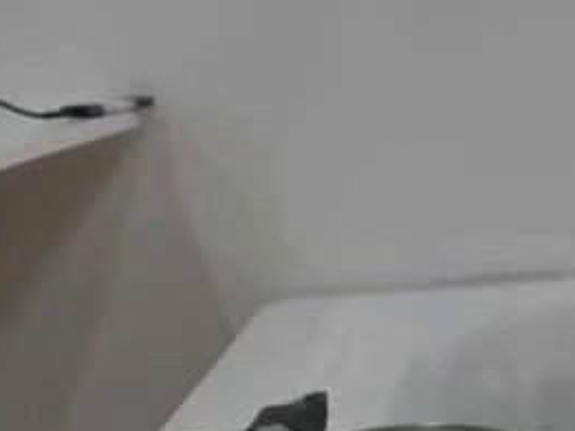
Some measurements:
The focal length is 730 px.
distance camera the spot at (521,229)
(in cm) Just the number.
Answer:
67.2
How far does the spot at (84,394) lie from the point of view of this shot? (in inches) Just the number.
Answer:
34.4
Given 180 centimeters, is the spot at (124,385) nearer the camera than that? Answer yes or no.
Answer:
Yes
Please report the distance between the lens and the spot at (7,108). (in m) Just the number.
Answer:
0.724
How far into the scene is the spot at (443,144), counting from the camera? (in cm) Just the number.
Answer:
67.4
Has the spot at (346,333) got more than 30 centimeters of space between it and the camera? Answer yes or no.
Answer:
Yes
